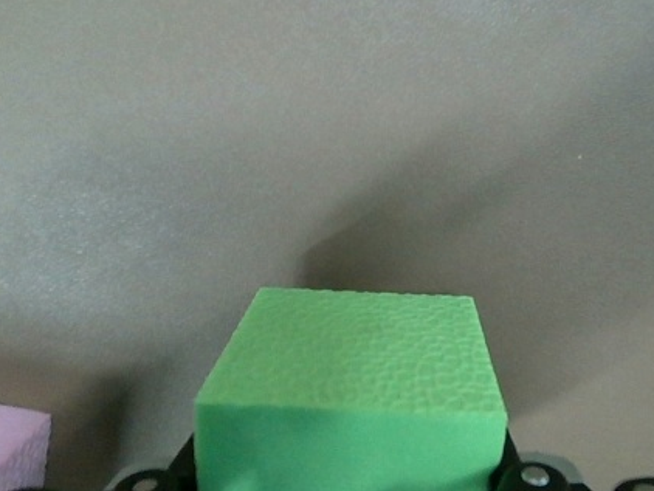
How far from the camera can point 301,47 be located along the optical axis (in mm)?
166

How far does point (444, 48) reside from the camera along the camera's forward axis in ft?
0.531

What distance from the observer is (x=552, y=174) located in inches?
6.68

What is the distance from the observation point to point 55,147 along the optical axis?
0.595 ft

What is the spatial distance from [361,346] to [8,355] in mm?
129

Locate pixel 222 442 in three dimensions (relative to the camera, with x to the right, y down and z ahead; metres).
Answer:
(-0.018, 0.035, 0.114)

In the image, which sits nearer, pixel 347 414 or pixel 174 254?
pixel 347 414

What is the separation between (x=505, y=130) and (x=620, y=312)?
0.226ft

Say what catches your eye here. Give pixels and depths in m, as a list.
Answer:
- green block (349, 434): 0.111 m

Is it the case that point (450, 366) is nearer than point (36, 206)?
Yes

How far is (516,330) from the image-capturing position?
7.30 inches

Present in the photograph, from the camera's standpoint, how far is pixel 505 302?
18.3cm

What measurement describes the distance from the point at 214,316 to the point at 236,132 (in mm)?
58

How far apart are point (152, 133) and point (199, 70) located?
23 mm

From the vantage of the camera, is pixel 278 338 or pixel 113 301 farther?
pixel 113 301

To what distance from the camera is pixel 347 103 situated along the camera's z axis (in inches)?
6.66

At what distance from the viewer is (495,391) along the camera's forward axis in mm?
117

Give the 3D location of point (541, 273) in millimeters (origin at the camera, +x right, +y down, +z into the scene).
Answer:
(66, 9, 179)
